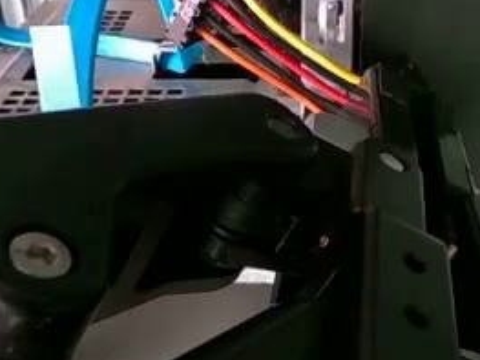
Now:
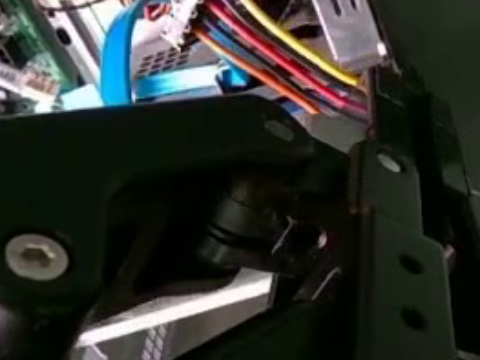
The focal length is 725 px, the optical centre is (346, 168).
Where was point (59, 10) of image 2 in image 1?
out of view
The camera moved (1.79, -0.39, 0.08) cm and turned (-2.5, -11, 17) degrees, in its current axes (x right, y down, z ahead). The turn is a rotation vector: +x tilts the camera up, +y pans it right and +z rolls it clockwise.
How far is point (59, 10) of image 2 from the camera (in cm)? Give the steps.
In image 1: out of view, so can't triangulate
Estimated depth ~ 32.0 cm
